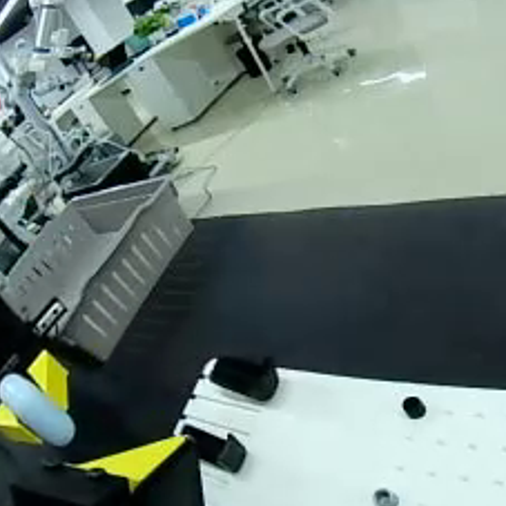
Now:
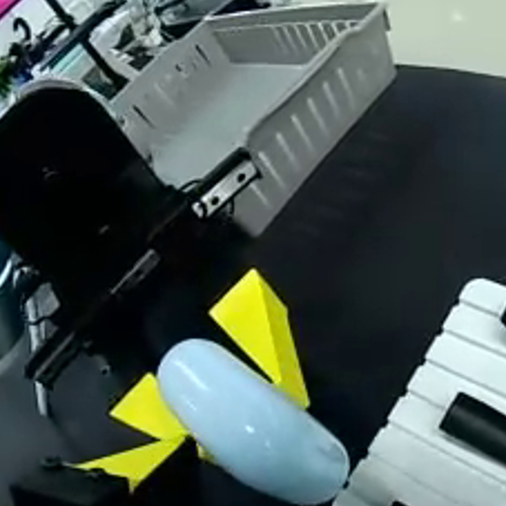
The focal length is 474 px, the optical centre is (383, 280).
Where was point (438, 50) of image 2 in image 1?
[299, 187]
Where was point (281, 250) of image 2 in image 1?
[118, 367]
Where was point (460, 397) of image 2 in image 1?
[185, 427]
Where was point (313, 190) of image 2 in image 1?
[136, 323]
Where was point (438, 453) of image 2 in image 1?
hidden
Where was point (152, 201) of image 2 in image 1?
[13, 333]
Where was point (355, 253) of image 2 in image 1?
[155, 359]
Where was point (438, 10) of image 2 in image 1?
[304, 142]
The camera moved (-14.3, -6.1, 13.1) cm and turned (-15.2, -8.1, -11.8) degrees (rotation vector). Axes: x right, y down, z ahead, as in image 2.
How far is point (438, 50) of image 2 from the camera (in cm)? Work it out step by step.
In image 1: (299, 187)
Lens distortion: too large to triangulate
Depth ≈ 184.8 cm
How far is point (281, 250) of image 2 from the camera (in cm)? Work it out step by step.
In image 1: (118, 367)
Lens distortion: too large to triangulate
Depth ≈ 34.6 cm
